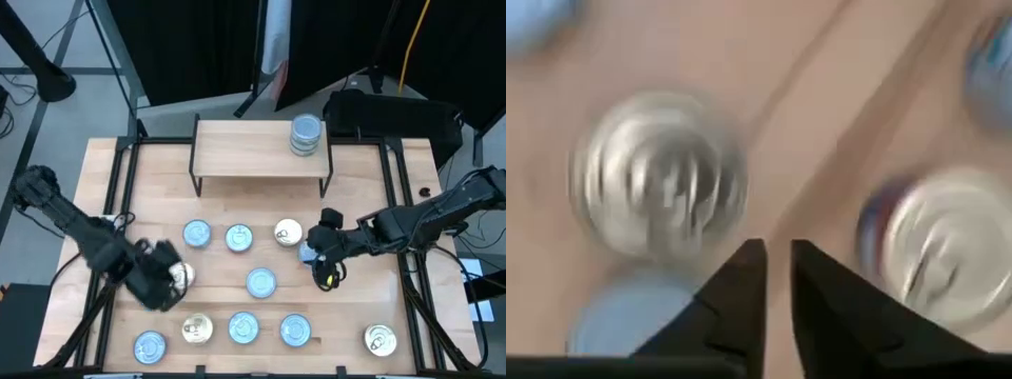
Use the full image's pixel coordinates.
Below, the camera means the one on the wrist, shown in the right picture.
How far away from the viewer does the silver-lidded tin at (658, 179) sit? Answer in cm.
around 21 centimetres
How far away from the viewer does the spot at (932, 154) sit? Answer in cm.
around 28 centimetres
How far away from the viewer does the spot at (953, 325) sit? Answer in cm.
around 25 centimetres
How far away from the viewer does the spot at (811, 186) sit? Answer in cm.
around 27 centimetres
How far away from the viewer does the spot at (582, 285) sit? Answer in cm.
around 25 centimetres
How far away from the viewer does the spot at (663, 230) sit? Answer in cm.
around 22 centimetres
